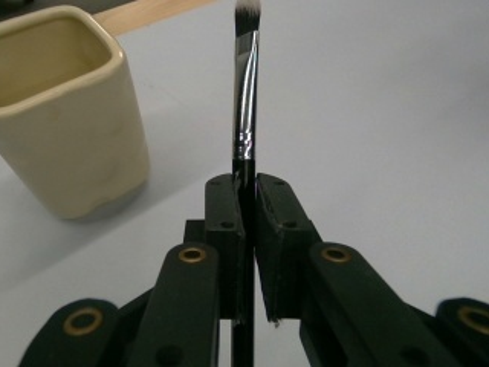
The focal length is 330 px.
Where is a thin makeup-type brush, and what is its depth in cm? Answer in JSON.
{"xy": [245, 172], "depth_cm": 9.8}
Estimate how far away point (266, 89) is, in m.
0.322
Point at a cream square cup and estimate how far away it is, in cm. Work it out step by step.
Location: (38, 66)
Opposite edges: (15, 19), (104, 204)
Span in the image = sqrt((104 - 15)^2 + (204 - 19)^2) = 205 px
True span: about 12.6 cm
Distance from the camera = focal length * true span / span in the image = 330 * 12.6 / 205 = 20.3 cm
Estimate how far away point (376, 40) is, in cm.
36.9
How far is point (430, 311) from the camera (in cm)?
20.6
